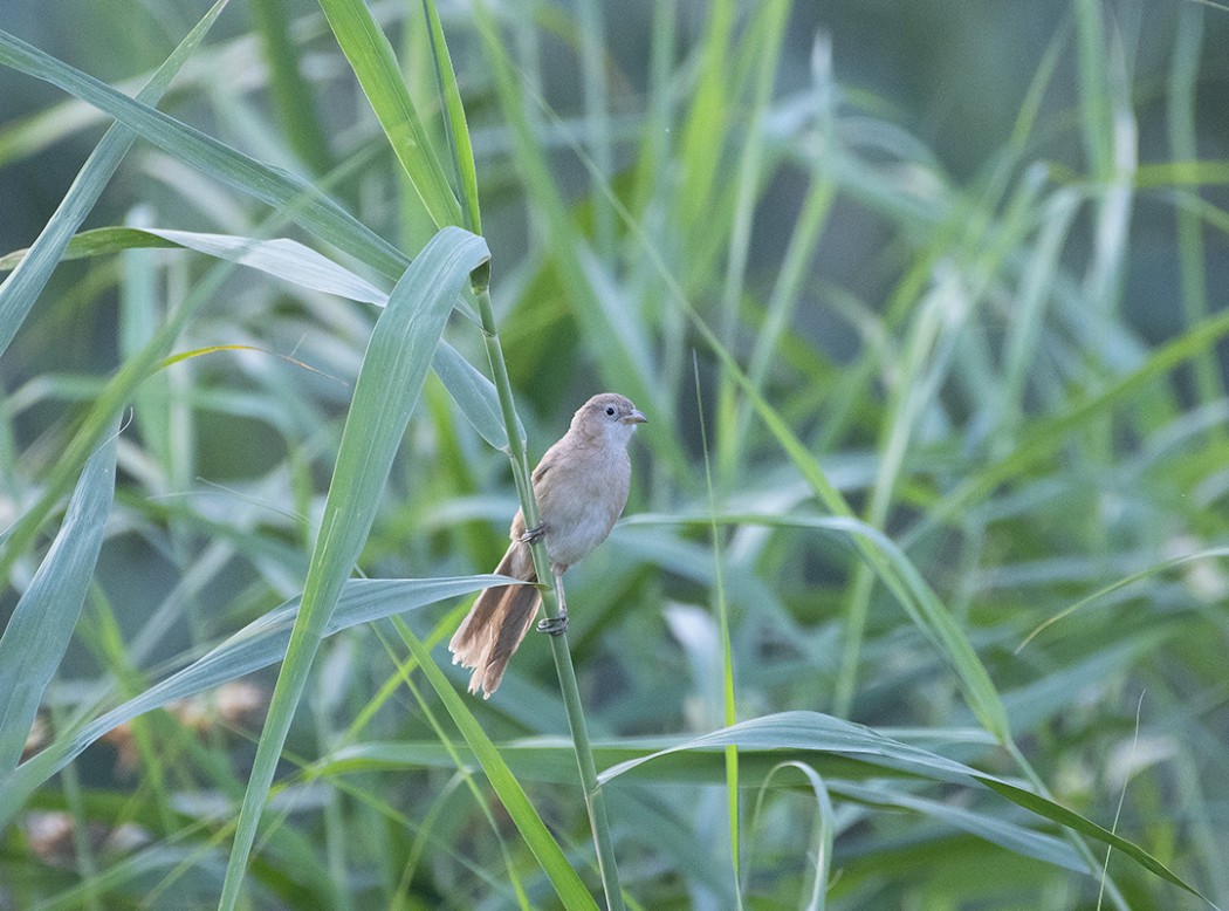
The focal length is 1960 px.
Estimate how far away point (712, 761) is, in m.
0.859
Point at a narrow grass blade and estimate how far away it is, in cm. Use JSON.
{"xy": [507, 785], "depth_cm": 76.8}
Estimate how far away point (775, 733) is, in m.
0.754
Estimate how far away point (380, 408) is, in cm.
65.0
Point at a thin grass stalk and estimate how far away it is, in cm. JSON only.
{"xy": [727, 657], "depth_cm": 76.7}
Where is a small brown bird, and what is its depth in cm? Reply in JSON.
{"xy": [564, 531], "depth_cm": 79.9}
